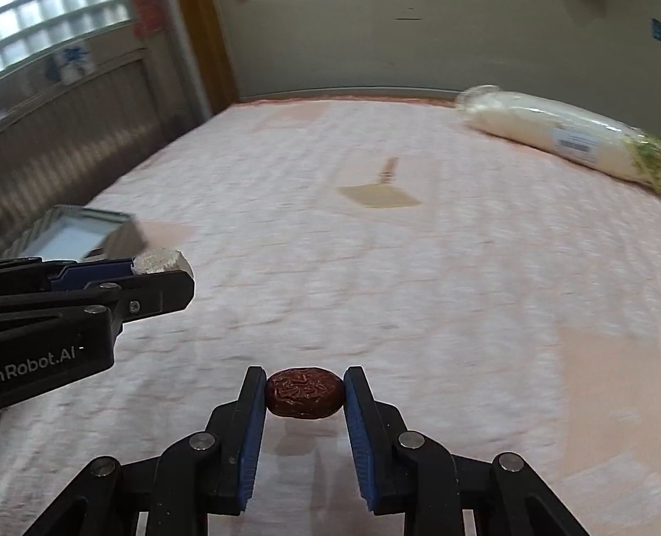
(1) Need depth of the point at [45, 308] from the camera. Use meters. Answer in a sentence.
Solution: In camera coordinates, the point at [45, 308] has a depth of 0.075 m.
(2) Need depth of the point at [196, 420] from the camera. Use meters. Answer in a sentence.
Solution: In camera coordinates, the point at [196, 420] has a depth of 0.150 m.
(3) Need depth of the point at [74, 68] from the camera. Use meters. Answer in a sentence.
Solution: In camera coordinates, the point at [74, 68] has a depth of 0.402 m.
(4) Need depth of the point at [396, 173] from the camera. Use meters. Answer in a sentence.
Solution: In camera coordinates, the point at [396, 173] has a depth of 0.318 m.
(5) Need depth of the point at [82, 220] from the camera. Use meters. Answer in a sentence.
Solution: In camera coordinates, the point at [82, 220] has a depth of 0.316 m.
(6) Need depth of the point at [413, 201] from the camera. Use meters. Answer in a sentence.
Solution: In camera coordinates, the point at [413, 201] has a depth of 0.277 m.
